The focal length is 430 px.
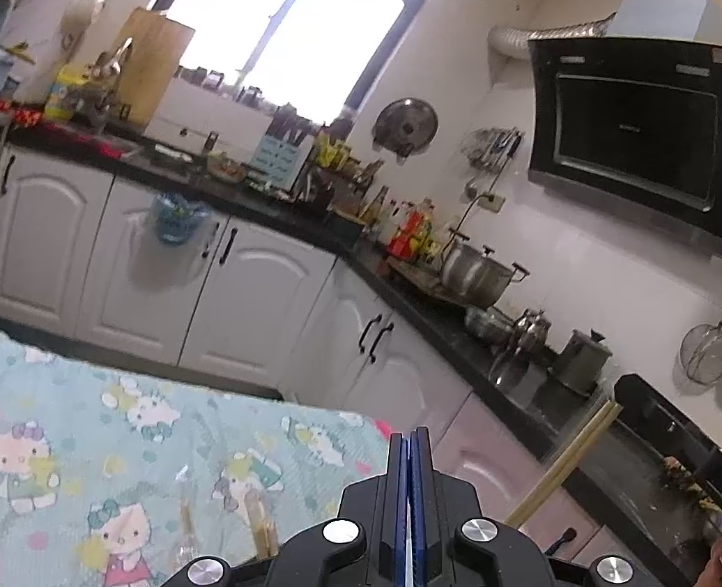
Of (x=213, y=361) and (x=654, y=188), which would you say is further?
(x=213, y=361)

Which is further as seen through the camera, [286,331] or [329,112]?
[329,112]

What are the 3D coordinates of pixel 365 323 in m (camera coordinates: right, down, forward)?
(0.013, 0.087, 1.240)

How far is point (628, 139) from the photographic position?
3.491ft

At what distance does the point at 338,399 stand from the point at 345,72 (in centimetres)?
150.6

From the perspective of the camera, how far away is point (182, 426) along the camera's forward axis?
20.34 inches

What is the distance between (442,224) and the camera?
1.945 metres

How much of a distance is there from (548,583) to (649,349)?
123.3 centimetres

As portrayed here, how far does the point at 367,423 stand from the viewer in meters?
0.757

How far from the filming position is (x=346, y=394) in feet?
3.976

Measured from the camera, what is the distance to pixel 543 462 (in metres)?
0.627

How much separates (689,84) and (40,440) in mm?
1472

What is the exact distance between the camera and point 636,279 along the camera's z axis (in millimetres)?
1107

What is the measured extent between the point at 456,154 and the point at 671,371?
4.830ft

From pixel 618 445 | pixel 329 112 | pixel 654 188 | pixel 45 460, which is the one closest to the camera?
pixel 45 460

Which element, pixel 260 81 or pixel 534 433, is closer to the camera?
pixel 534 433

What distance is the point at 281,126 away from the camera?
5.807 feet

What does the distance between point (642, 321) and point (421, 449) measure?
1233 millimetres

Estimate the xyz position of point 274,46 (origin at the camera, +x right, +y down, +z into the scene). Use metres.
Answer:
(-0.409, -1.132, 1.705)

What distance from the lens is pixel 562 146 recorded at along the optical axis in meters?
1.343

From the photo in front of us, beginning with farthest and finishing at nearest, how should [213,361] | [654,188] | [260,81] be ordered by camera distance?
[260,81] > [213,361] > [654,188]

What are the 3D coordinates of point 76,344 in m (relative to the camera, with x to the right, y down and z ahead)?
(-0.994, 0.140, 1.251)

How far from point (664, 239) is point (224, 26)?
1.909 meters
